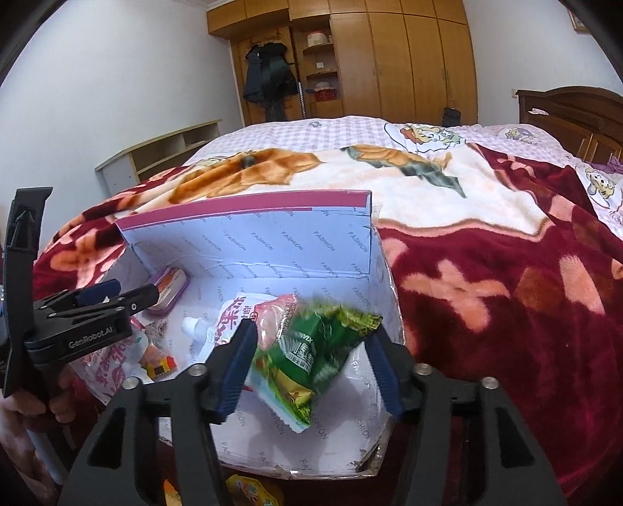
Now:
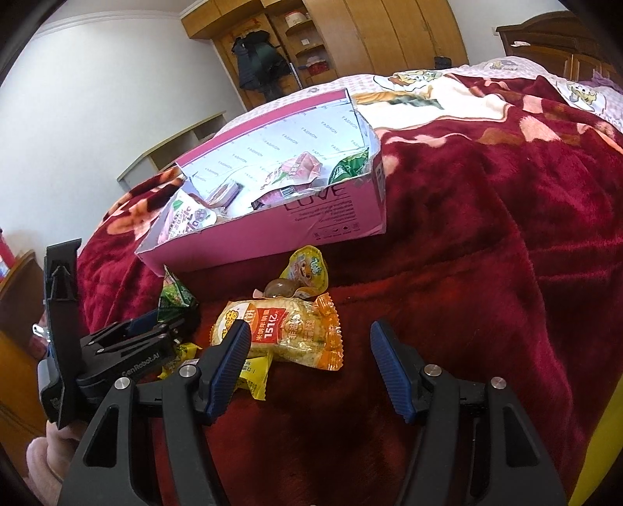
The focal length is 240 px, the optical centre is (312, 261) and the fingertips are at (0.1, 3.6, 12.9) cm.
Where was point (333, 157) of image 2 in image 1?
[319, 276]
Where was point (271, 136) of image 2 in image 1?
[236, 231]
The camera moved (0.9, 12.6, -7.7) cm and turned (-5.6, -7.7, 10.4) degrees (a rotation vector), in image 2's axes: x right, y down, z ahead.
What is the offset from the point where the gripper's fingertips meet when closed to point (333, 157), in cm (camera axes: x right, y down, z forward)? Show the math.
In image 1: (319, 276)
Lens distortion: too large to triangulate
Depth ≈ 29.4 cm
Right of the camera ≈ 2.7 cm
Down from the camera ≈ -13.7 cm
From the fingertips = (right, down, depth) - fingertips = (2.7, -13.7, 29.4) - (0.1, 3.6, 12.9) = (2.6, -17.3, 16.5) cm
If I closed now, would that point be between the fingertips? no
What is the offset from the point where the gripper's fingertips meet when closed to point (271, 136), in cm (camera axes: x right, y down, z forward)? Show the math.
In image 1: (236, 231)
Lens distortion: too large to triangulate
Depth ≈ 27.7 cm
Right of the camera ≈ -5.2 cm
Down from the camera ≈ -16.1 cm
From the fingertips = (right, down, depth) - fingertips = (-5.2, -16.1, 27.7) - (0.1, 3.6, 12.9) = (-5.3, -19.7, 14.8) cm
If I closed now, would that point be between the fingertips? no
